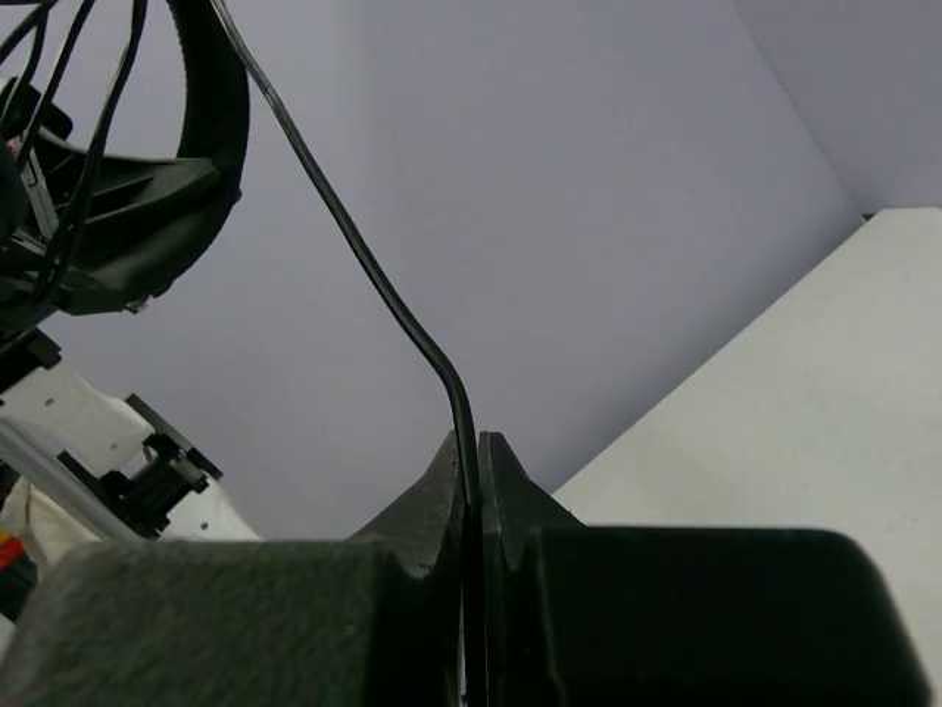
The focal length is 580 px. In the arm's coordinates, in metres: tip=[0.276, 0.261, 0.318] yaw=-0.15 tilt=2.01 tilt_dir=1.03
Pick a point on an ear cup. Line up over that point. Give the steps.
Ear cup: at (147, 221)
Spot straight below the gripper: below the picture
Gap right in the picture ≈ -0.101 m
Gap up in the picture ≈ 0.179 m
Picture right, in the arm's axes = (cos(yaw), sin(yaw)) = (cos(-0.15), sin(-0.15)) = (0.989, -0.149)
Picture up, in the arm's axes = (-sin(yaw), cos(yaw)) = (0.149, 0.989)
Move = gap right * picture right + gap up * picture up = -0.101 * (0.989, -0.149) + 0.179 * (0.149, 0.989) = (-0.073, 0.192) m
New position = tip + move = (0.276, 0.261) + (-0.073, 0.192) = (0.203, 0.453) m
Length of the move = sqrt((-0.073)^2 + 0.192^2) = 0.205 m
Lined up before moving (within 0.02 m)? 0.205 >= 0.02, so no
